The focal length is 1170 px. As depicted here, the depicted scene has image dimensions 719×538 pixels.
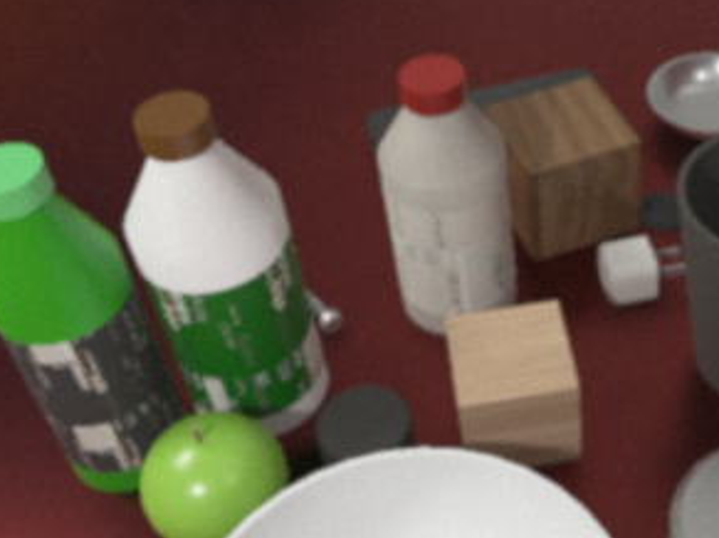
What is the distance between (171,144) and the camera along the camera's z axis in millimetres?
481

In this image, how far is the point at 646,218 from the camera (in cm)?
64.9

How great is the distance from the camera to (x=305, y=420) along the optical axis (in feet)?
1.93

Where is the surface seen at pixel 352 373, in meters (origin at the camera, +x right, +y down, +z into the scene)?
(-0.003, 0.053, 0.606)

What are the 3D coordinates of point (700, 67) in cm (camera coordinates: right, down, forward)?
(21.6, -12.9, 72.2)

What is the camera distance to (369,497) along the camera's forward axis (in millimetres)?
508

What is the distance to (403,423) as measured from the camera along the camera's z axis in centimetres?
54.9

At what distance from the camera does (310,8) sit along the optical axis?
2.808 ft

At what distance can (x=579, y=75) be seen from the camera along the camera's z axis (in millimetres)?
744

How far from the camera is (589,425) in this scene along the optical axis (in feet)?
1.83

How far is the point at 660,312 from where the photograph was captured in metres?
0.60
